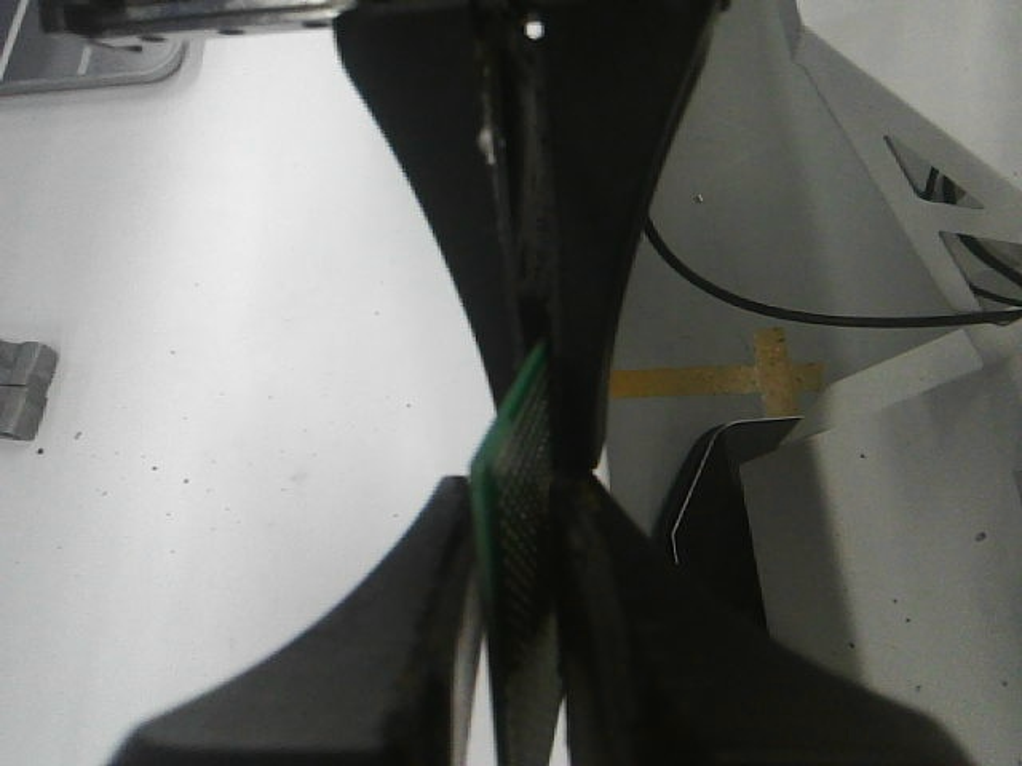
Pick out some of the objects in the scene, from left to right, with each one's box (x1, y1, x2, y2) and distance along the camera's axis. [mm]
black plastic object: [113, 477, 479, 766]; 65 mm
black plastic object: [335, 0, 719, 471]; 111 mm
black plastic object: [551, 477, 969, 766]; 68 mm

